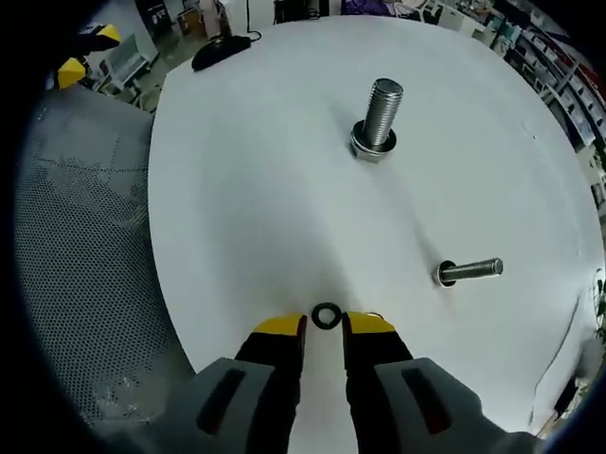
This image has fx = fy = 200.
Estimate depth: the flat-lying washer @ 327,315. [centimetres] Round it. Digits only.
12

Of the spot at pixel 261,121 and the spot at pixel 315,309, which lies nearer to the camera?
spot at pixel 315,309

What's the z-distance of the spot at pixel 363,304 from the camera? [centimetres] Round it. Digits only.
12

